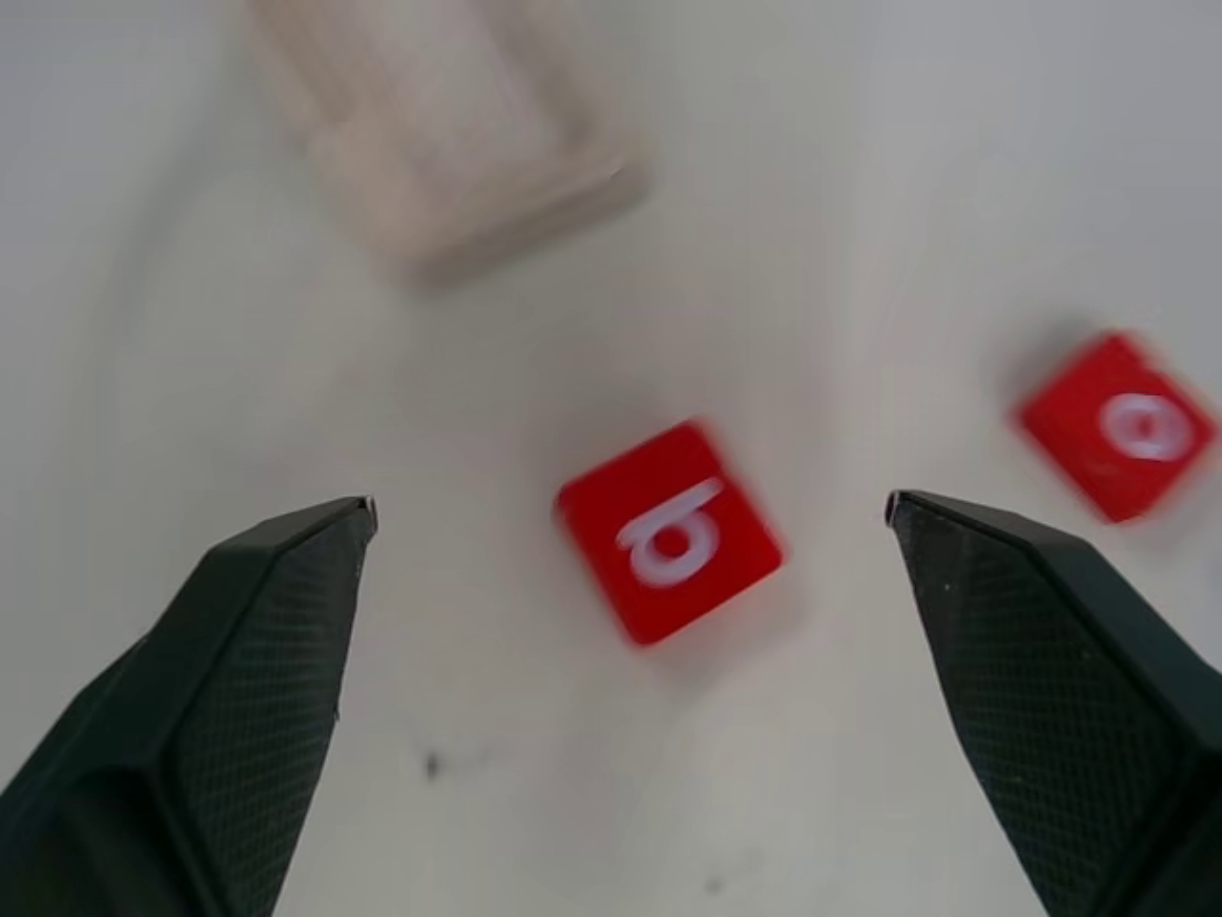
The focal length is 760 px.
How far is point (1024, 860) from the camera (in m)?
0.08
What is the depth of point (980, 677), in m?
0.08
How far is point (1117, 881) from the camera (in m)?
0.06
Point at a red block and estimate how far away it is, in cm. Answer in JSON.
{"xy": [673, 539], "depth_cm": 13.1}
